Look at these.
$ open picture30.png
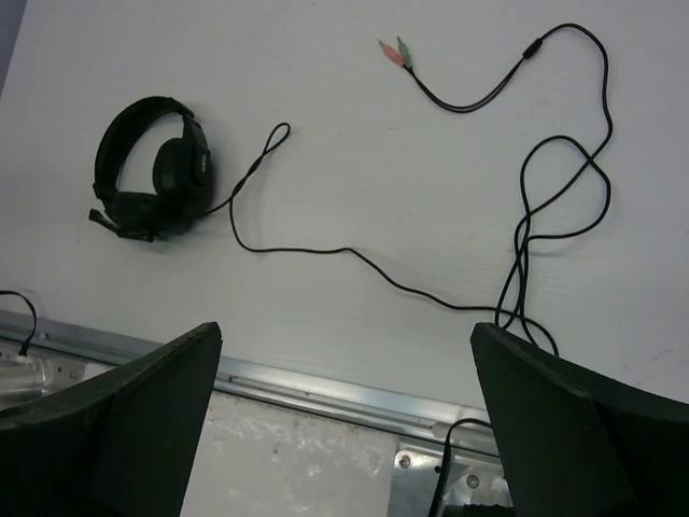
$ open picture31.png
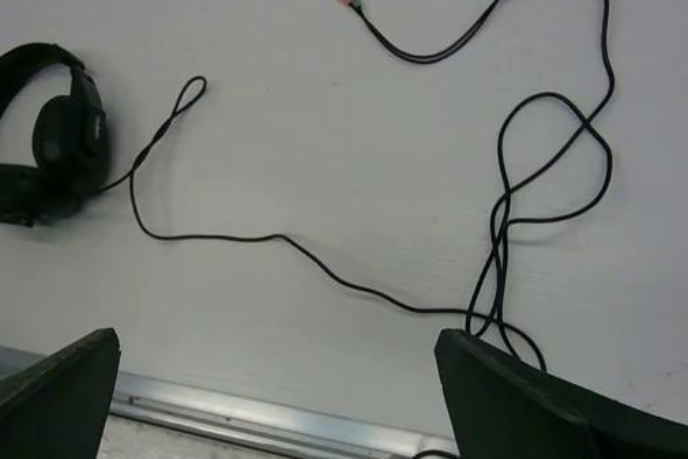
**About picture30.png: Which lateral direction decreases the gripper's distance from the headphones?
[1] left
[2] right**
[1] left

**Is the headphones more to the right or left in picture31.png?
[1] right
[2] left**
[2] left

